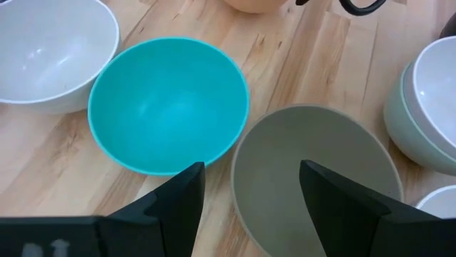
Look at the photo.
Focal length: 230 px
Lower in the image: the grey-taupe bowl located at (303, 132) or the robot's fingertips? the robot's fingertips
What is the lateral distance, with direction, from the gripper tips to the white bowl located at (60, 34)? left by 224 millimeters
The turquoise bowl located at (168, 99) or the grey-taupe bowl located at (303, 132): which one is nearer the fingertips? the grey-taupe bowl
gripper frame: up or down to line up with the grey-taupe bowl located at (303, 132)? down
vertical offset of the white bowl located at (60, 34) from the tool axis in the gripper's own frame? up by 71 millimeters
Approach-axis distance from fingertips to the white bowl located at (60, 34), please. 213 millimeters
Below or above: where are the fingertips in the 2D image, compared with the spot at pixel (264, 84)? below
